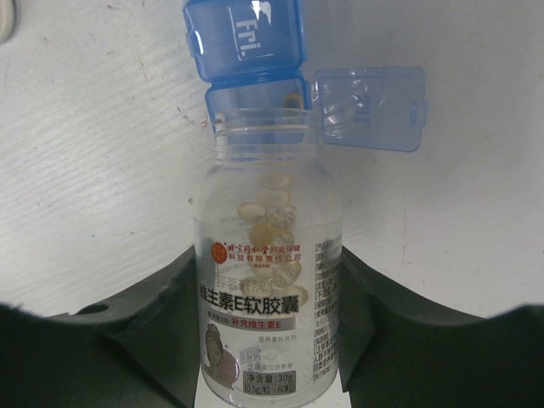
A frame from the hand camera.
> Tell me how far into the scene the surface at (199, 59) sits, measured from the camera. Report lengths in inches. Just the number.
4.6
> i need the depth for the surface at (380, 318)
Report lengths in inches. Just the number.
2.9
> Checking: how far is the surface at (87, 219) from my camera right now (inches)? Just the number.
7.3
